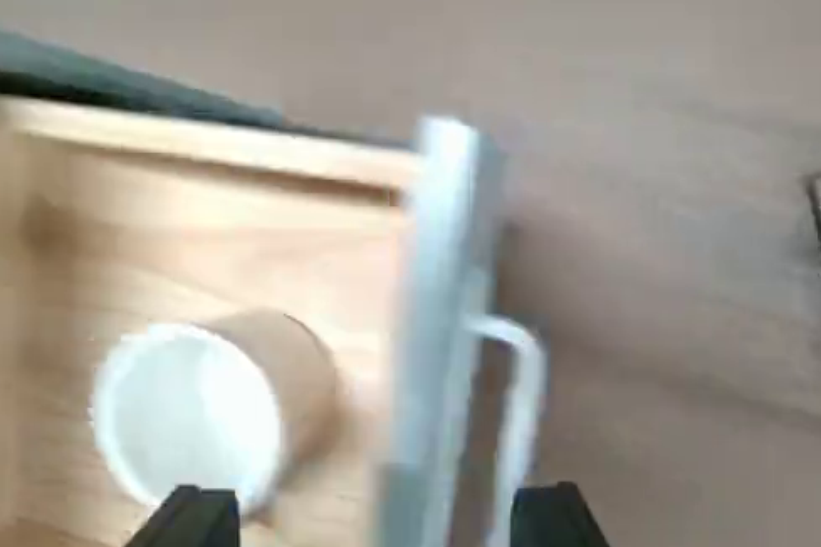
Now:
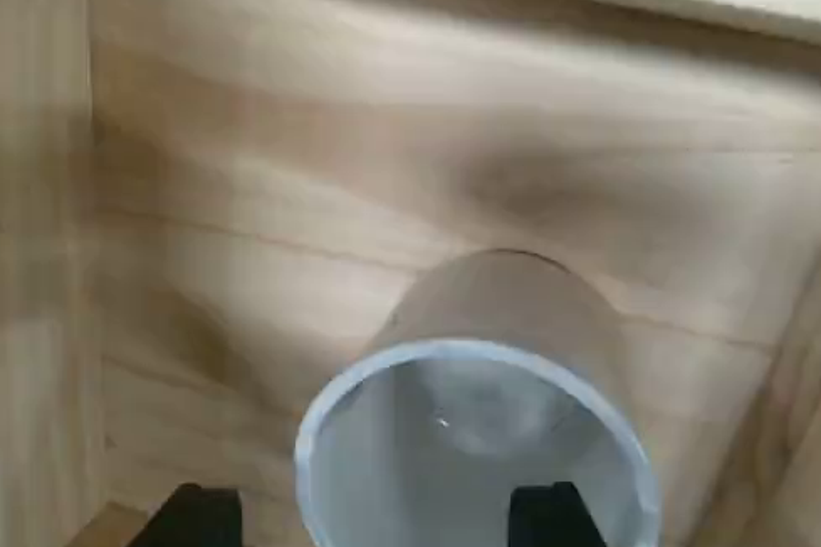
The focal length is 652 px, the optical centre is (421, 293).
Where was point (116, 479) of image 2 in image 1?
[25, 497]
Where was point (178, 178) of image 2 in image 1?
[80, 277]
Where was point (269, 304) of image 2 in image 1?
hidden
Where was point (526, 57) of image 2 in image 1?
[264, 203]
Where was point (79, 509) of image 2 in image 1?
out of view
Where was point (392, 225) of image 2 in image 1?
[200, 300]
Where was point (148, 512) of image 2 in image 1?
[45, 524]
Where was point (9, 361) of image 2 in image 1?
out of view
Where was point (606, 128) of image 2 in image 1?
[308, 238]
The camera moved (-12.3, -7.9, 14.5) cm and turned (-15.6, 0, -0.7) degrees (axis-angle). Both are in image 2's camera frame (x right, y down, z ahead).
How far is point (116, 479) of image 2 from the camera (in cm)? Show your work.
Same point in image 1: (25, 497)
Lens distortion: small
Corrected for the turn = (25, 497) rotated by (15.6, 0, 0.7) degrees = (41, 309)
Parallax in y = 309 - 479 = -170 px
Pixels from centre = 309 - 293 = 16 px
Depth = (focal length * move down - pixels from centre * move ahead) / parallax = (652 * (-7.9) - 16 * 14.5) / (-170) = (-5150.8 - 232) / (-170) = -5382.8 / (-170) = 31.7 cm
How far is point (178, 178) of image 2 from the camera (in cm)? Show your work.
Same point in image 1: (80, 277)
Lens distortion: small
Corrected for the turn = (80, 277) rotated by (15.6, 0, 0.7) degrees = (66, 89)
Parallax in x = 66 - 178 = -112 px
Pixels from centre = 66 - 421 = -355 px
Depth = (focal length * move right - pixels from centre * move ahead) / parallax = (652 * (-12.3) - (-355) * 14.5) / (-112) = (-8019.6 - (-5147.5)) / (-112) = -2872.1 / (-112) = 25.6 cm
